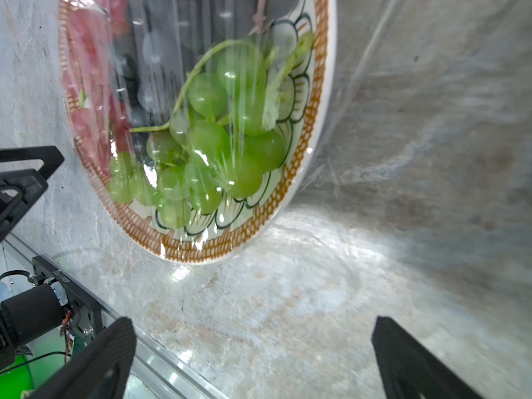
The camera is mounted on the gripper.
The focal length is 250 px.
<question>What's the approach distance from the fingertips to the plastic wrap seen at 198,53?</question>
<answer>Approx. 6.3 centimeters.</answer>
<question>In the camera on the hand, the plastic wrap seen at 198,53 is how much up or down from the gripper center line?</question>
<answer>Up 8.8 centimeters.</answer>
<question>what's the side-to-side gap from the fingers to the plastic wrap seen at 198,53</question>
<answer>Left 2.8 centimeters.</answer>
